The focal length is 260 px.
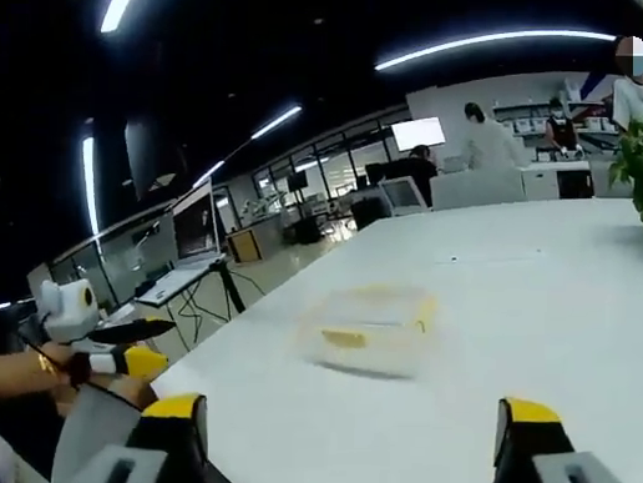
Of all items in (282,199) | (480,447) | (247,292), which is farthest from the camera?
(282,199)

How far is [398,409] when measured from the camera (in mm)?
231

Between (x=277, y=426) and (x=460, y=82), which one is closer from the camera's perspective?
(x=277, y=426)

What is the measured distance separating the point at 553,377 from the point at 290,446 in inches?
12.00

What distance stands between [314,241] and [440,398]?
4727mm

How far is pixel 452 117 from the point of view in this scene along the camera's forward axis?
3997 mm

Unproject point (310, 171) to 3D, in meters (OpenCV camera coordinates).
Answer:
(-0.251, -1.532, 5.614)

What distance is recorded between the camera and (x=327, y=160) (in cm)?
553.1

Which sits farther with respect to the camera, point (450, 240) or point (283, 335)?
point (450, 240)

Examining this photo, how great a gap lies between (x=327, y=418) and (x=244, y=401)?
0.144 meters

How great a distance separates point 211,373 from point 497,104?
516.1 centimetres

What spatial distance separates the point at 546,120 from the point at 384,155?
330.4cm

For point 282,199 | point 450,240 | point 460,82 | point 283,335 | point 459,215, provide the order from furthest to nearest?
point 282,199, point 460,82, point 459,215, point 450,240, point 283,335

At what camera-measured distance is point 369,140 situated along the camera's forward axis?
515.7 cm

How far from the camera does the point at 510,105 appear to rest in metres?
3.232

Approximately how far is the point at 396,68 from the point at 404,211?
3.101 meters

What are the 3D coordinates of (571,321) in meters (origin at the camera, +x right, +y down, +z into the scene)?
(0.335, 0.096, 0.220)

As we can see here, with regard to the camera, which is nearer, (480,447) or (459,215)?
(480,447)

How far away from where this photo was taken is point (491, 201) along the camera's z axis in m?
0.991

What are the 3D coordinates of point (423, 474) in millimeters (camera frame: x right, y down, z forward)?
(82, 198, 144)

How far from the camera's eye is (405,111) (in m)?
4.648

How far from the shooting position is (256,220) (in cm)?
533.7

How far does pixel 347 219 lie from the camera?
525.5cm
